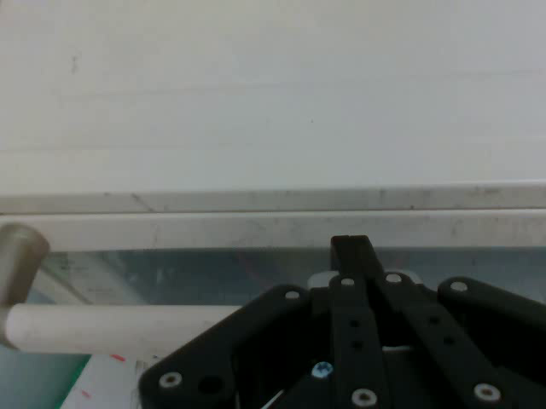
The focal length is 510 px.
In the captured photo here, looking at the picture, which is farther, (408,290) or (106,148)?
(106,148)

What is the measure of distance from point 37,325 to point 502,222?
0.200m

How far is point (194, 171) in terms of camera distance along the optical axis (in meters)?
0.228

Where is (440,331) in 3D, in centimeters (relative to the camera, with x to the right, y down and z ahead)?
(3.6, 2.8, 11.3)

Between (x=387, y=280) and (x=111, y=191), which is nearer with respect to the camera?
(x=387, y=280)

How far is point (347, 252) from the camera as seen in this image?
17.5cm

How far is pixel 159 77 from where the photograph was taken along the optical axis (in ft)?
0.849

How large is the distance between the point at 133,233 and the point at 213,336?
0.457ft

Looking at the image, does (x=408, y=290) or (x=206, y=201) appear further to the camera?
(x=206, y=201)

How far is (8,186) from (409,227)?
18.1 cm

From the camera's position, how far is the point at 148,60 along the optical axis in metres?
0.266

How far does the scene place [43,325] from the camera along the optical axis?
21.4cm

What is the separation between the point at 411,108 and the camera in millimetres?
233

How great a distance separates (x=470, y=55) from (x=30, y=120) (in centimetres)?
21.3

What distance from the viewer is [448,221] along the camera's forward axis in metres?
0.227

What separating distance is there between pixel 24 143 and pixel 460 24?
0.714 feet

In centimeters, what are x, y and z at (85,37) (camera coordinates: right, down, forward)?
(-10.0, -8.9, 27.8)

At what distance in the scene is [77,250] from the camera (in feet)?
0.865

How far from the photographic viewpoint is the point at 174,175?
0.228m

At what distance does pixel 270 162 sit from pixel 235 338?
0.116m

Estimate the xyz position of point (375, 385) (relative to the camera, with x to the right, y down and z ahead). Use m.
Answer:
(0.019, 0.034, 0.096)
